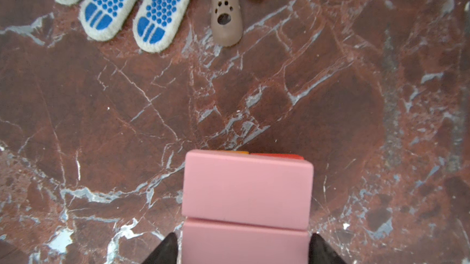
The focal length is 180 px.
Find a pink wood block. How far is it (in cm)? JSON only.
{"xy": [238, 188], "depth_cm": 8.6}
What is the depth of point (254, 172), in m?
0.086
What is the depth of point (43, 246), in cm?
13.8
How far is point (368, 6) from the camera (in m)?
0.125
